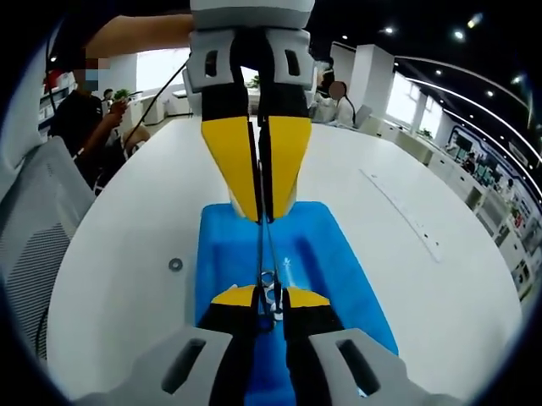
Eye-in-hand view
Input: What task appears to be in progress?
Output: Handling small metal parts with grippers
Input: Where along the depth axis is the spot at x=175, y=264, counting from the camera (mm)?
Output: Estimated at 159 millimeters.
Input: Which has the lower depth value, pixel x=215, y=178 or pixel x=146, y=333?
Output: Pixel x=146, y=333 is nearer.
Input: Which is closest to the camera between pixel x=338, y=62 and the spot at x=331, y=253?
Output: The spot at x=331, y=253 sits closer.
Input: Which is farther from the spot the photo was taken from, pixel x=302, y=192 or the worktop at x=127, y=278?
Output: Pixel x=302, y=192, I'd say.
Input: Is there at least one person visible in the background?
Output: Yes, there are people visible in the background.
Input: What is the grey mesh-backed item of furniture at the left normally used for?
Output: Sitting on
